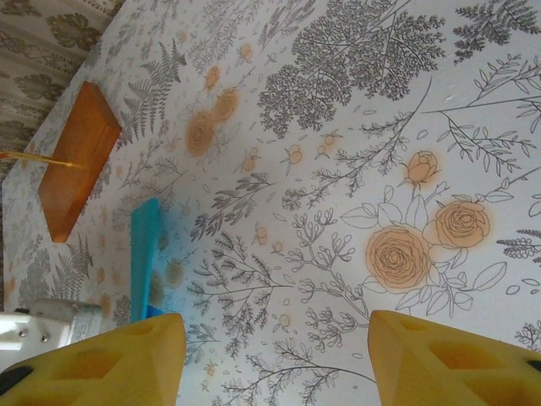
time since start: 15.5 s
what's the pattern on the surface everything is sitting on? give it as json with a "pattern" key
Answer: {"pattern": "flowers and leaves"}
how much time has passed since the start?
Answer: 15.5 seconds
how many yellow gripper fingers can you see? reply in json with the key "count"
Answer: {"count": 2}
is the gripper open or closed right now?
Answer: the gripper is open.
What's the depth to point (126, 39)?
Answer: Point (126, 39) sits about 0.444 m away.
